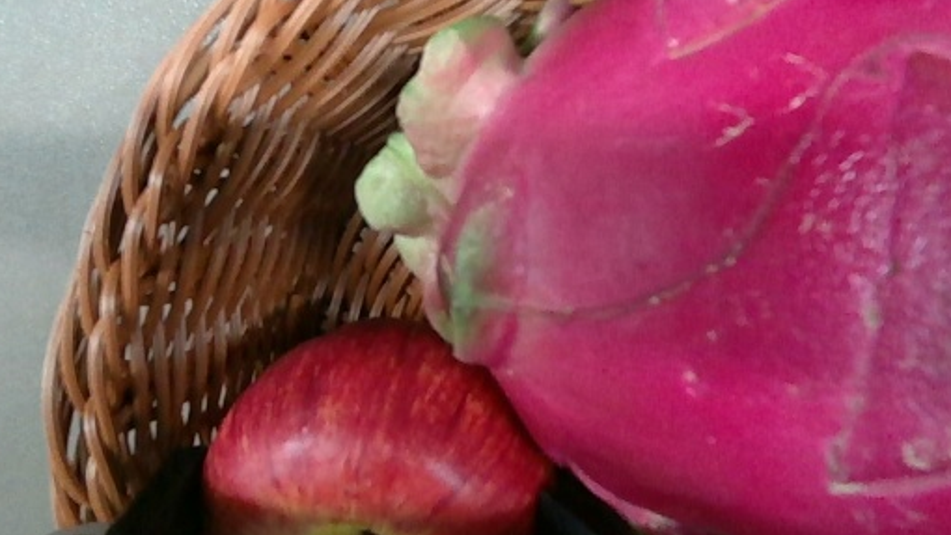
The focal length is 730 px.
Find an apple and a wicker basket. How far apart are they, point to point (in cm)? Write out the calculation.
Apple: at (368, 494), depth ≈ 12.4 cm
Wicker basket: at (230, 178), depth ≈ 14.8 cm
Offset in the image plane ≈ 6.4 cm
Depth offset = 14.8 − 12.4 = 2.4 cm
Total distance = √(offset in the image plane² + depth offset²) = √(6.4² + 2.4²) = 6.8 cm
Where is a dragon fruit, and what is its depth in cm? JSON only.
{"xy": [759, 243], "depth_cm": 9.2}
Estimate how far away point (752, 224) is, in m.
0.092
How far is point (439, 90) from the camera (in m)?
0.117
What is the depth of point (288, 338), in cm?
17.7
